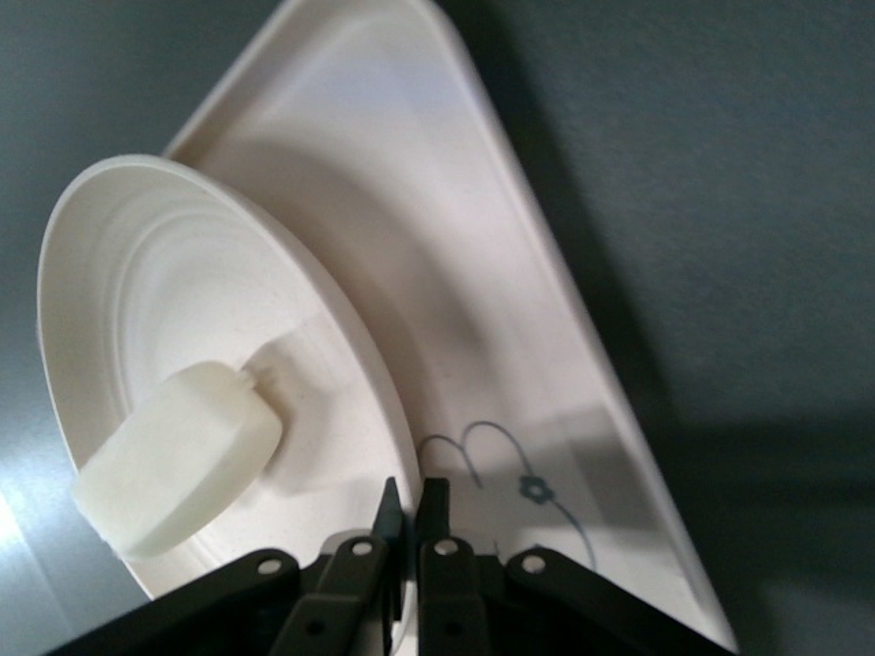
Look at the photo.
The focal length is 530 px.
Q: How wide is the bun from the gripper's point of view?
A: 1.9 in
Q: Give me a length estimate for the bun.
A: 2.8 in
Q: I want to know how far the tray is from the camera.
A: 5.6 in
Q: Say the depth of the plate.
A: 7.9 in
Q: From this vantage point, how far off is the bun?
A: 7.0 in
